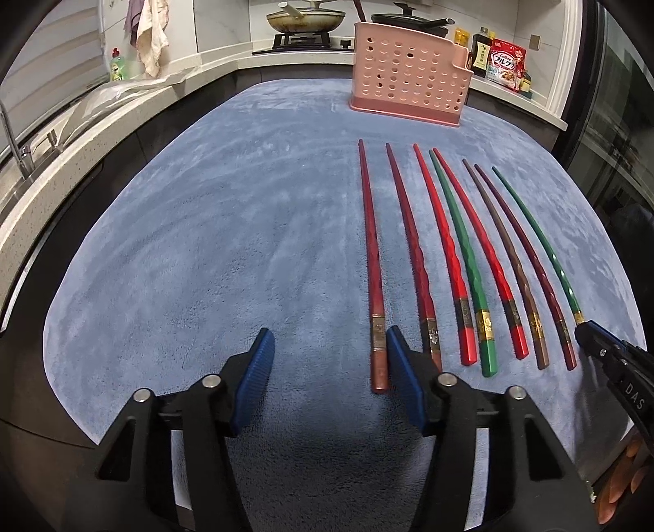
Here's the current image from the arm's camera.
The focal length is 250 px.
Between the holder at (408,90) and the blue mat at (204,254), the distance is 34.7cm.
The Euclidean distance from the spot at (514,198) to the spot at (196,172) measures 33.6cm.
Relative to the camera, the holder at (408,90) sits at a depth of 28.9cm.
